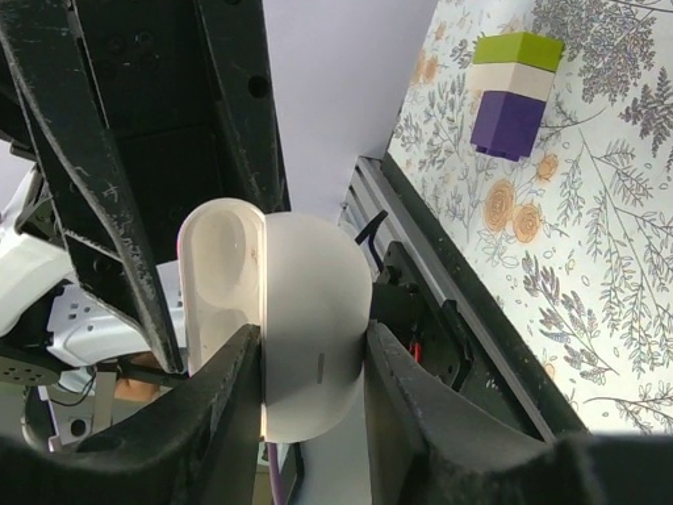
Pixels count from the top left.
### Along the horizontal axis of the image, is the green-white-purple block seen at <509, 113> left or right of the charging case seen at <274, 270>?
right

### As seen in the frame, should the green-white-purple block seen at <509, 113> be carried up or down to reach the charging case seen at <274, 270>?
down

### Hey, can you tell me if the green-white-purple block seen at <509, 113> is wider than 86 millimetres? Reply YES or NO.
NO

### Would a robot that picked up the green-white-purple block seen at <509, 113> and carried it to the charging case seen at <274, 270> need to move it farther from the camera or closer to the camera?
closer

